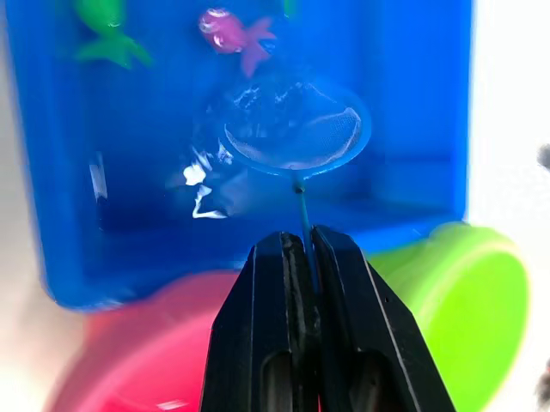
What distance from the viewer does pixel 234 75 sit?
179 millimetres

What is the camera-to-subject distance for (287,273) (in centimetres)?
7.1

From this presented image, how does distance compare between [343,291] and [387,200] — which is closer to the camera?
[343,291]

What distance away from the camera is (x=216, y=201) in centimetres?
18.1

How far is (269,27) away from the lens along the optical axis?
0.603ft

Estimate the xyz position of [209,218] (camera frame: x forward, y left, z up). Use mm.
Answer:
(181, 36, -8)

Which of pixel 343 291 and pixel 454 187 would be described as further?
pixel 454 187

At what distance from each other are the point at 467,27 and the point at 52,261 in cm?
22.7

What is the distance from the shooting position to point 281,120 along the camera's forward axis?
18.6 centimetres

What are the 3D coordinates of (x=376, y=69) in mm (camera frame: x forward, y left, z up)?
(214, -65, 86)

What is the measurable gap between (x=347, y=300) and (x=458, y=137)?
0.173 m

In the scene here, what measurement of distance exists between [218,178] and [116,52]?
2.93 inches

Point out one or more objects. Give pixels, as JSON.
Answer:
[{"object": "net", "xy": [294, 130]}]

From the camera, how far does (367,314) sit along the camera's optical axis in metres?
0.061

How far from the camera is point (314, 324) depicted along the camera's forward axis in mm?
65

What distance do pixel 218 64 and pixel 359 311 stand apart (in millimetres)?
154

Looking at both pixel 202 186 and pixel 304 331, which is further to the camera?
pixel 202 186

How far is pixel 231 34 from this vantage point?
0.169 m
